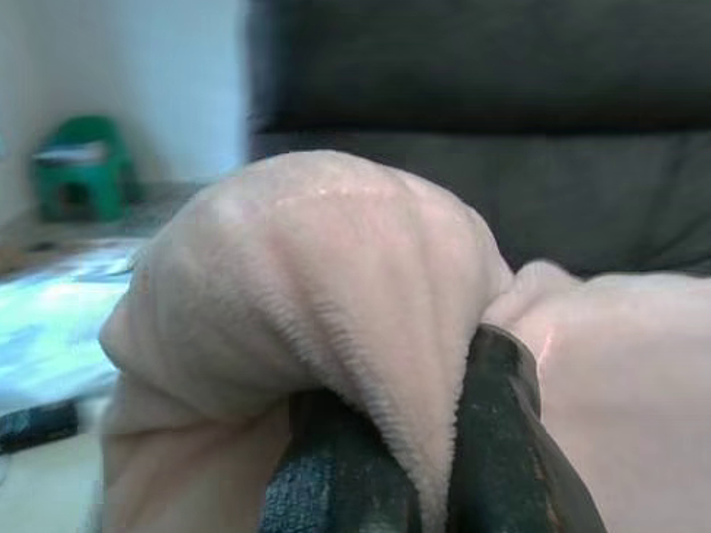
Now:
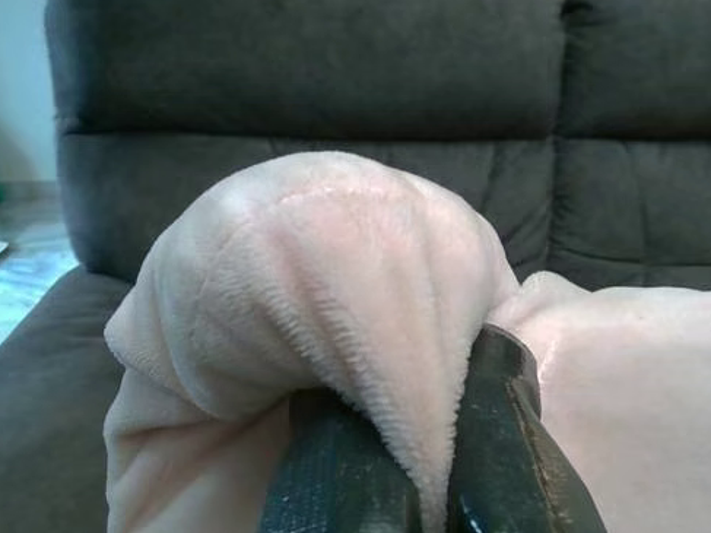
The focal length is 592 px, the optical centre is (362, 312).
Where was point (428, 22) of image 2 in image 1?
[614, 11]
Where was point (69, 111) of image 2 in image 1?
[264, 111]
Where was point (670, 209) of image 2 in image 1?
out of view
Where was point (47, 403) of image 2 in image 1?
hidden
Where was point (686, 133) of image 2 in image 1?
out of view
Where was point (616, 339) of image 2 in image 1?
moved
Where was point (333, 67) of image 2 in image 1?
[515, 61]
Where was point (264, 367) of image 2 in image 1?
on the gripper
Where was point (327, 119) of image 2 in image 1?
[505, 112]
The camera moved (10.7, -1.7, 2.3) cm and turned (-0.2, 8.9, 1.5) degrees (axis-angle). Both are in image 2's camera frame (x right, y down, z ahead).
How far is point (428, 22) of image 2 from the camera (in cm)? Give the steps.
Same point in image 1: (614, 11)
Lens distortion: small
With the camera's turn undone = (614, 11) rotated by (0.2, -8.9, -1.5) degrees = (504, 19)
Shift in x = 504 − 428 = 76 px
Pixels from centre = 504 − 362 = 142 px
Depth = (focal length × move right − pixels from centre × move ahead) / shift = (592 × 10.7 − 142 × 2.3) / 76 = (6334.4 − 326.6) / 76 = 6007.8 / 76 = 79.0 cm
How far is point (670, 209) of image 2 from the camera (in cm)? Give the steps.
Same point in image 1: out of view, so can't triangulate
Depth by eye ≈ 86.9 cm
